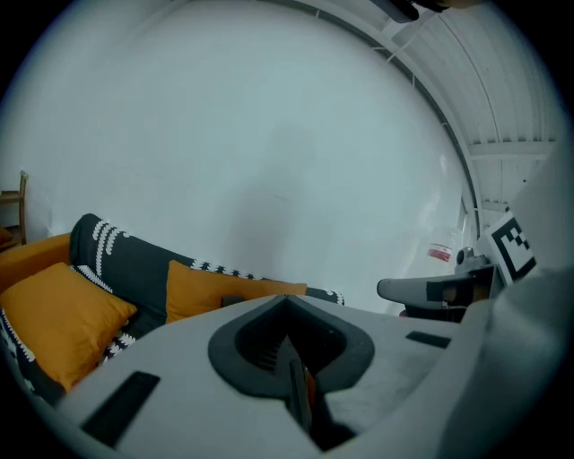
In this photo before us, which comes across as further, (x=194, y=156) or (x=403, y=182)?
(x=403, y=182)

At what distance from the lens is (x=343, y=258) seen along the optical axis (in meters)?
0.65

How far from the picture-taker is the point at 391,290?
12.0cm

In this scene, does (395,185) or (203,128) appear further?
(395,185)

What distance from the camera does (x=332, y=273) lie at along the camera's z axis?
2.148 ft

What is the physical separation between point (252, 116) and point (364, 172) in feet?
1.90

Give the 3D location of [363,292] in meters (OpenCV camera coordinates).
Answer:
(0.473, 0.399, 0.732)

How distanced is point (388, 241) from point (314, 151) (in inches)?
26.77

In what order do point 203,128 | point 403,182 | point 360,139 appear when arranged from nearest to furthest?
point 203,128 → point 360,139 → point 403,182

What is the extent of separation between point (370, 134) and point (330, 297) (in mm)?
893

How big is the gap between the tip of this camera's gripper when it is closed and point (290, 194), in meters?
0.47

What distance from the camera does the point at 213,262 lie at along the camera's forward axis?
519 millimetres

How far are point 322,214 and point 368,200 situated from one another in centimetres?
28.1

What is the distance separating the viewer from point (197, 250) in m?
0.49

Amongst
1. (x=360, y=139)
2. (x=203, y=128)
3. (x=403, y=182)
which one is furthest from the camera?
(x=403, y=182)

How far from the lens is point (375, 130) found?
1.917 ft

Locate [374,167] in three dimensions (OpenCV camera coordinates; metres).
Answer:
(0.464, -0.329, 0.615)

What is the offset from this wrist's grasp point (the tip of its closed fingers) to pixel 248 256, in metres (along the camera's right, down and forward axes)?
(-0.169, 0.065, 0.438)

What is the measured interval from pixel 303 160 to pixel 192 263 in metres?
0.62

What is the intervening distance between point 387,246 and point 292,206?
655 mm

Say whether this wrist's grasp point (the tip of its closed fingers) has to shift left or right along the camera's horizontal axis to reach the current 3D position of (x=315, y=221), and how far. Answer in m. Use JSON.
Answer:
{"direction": "right", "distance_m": 0.113}

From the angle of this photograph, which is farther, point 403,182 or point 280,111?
point 403,182

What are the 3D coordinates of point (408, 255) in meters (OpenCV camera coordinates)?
(0.902, 0.204, 0.803)

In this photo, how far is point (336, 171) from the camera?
0.57m

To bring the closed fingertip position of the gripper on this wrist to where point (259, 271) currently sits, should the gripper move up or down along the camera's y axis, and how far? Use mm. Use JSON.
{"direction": "down", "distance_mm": 132}

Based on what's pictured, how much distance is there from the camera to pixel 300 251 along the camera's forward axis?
23.30 inches

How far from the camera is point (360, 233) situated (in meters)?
0.65
